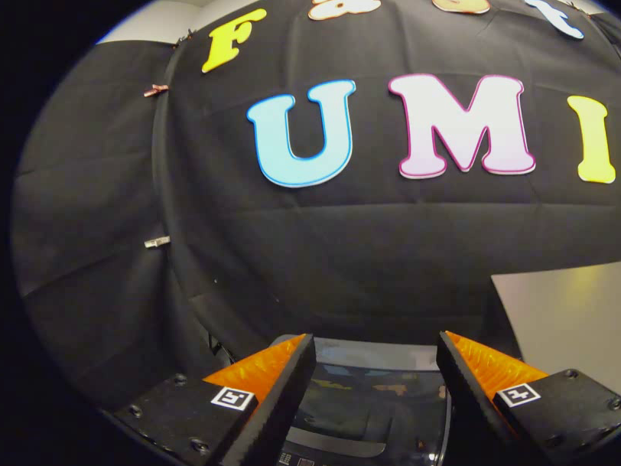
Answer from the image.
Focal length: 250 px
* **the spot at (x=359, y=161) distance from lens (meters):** 0.591
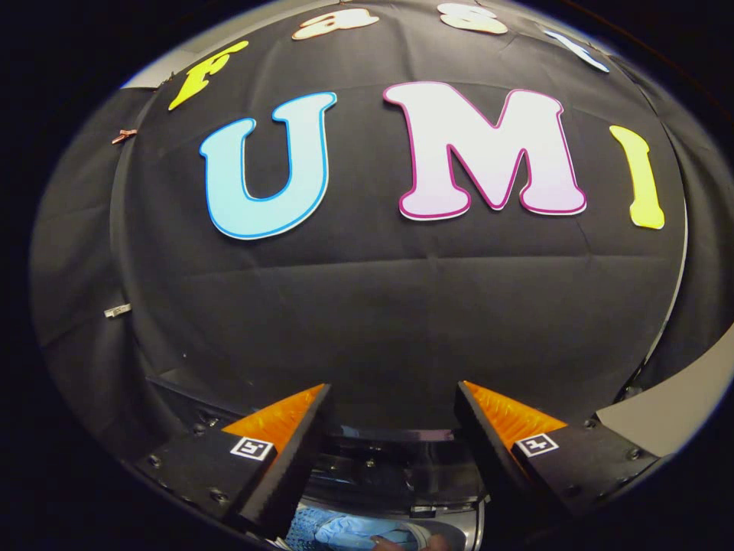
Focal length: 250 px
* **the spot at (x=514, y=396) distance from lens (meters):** 0.436
